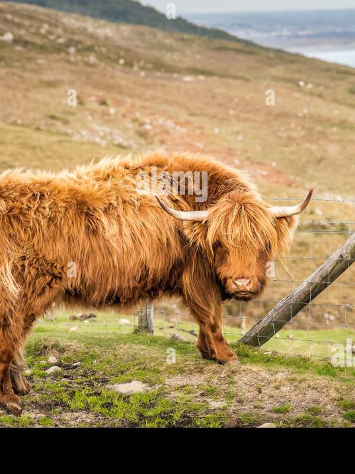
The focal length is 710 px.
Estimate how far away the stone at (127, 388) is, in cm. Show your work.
Opposite edges: (112, 390), (147, 384)
True size ≈ 32.6 cm
Apparent size = √((147 − 112)² + (390 − 384)²) = 36 px
Distance = focal length × true size ÷ apparent size = 710 × 32.6 ÷ 36 = 642.9 cm
